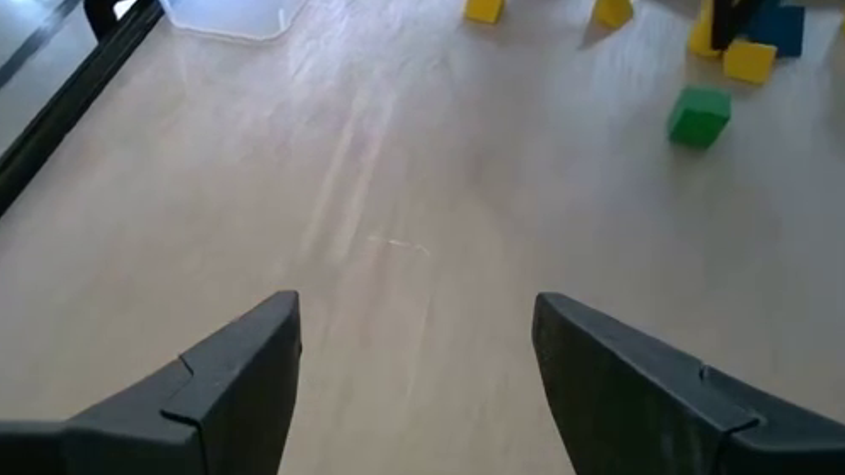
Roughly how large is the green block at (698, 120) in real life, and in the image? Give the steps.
Actual size: about 4.1 cm
Edge pixels: (692, 147), (707, 89)
Size in the image = sqrt((707 - 692)^2 + (147 - 89)^2) = 60 px
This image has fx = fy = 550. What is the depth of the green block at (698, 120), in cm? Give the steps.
Depth = focal length * actual size / size in the image = 550 * 4.1 / 60 = 37.6 cm
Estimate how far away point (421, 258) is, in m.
0.36
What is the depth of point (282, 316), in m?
0.09
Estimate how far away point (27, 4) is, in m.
2.12
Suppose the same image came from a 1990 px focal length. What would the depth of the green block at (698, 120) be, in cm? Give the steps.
Depth = focal length * actual size / size in the image = 1990 * 4.1 / 60 = 136.0 cm
